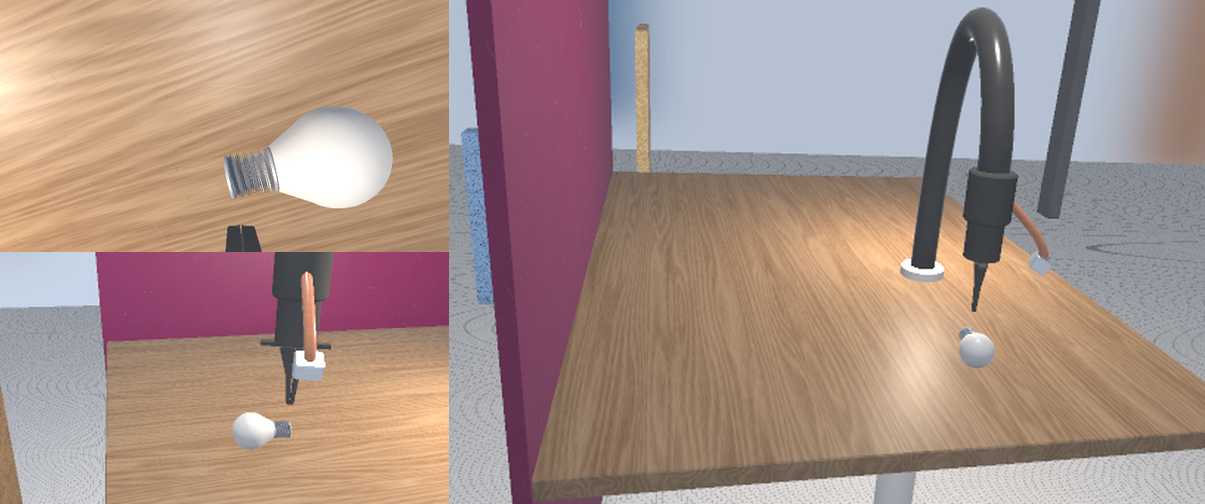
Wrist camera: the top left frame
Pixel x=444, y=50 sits 14.8 cm from the camera.
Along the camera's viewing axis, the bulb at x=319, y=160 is 12.1 cm out.
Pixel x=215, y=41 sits 14.2 cm from the camera.
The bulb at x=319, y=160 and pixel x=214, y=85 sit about 7.1 cm from each other.
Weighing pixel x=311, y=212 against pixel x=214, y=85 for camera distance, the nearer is pixel x=214, y=85.
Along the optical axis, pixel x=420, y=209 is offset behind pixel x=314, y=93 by 4.2 cm.
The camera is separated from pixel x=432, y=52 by 14.8 cm.
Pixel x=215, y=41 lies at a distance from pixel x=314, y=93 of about 6.6 cm.
